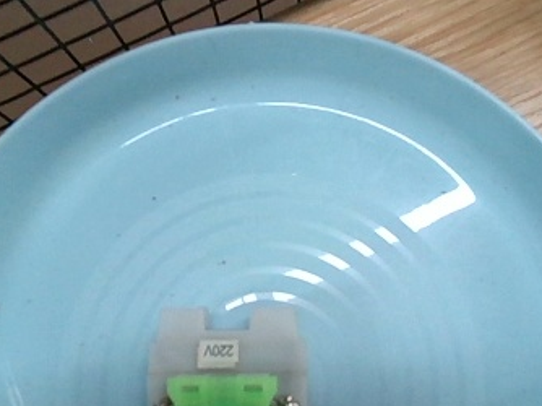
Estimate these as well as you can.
the point at (51, 367) distance from lens: 6.5 in.
the point at (521, 0) range from camera: 7.2 in.
the point at (294, 174) camera distance: 6.8 in.
nearest pick (the point at (176, 353), the point at (369, 202)): The point at (176, 353).
measured depth of the point at (510, 194): 6.5 in.
the point at (279, 59) distance from viewpoint: 6.6 in.
